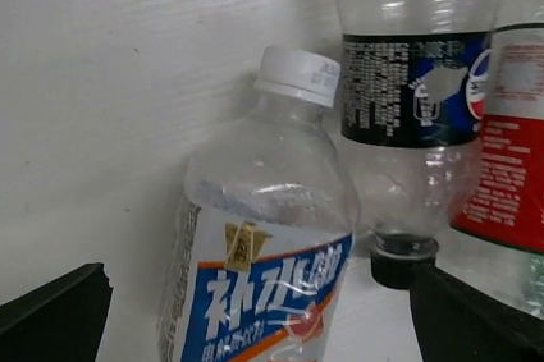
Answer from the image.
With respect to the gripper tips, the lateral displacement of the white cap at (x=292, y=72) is 11 mm right.
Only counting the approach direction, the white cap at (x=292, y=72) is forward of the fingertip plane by 68 mm.
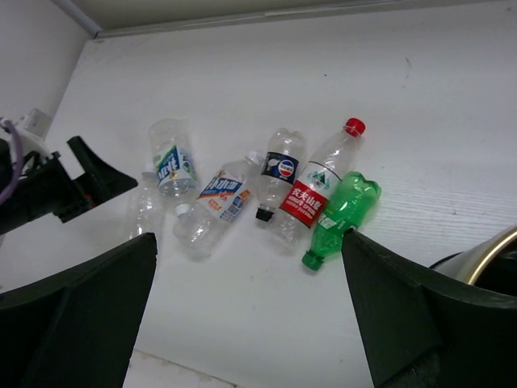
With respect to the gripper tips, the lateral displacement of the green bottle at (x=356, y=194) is 145 mm right.
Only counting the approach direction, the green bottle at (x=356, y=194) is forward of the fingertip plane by 215 mm.
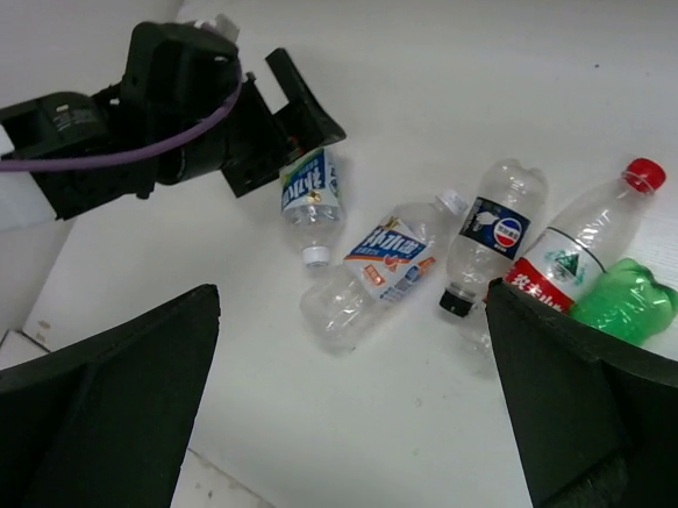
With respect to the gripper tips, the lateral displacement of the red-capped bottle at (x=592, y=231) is 194 mm right.
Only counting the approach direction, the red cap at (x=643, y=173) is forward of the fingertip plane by 211 mm.
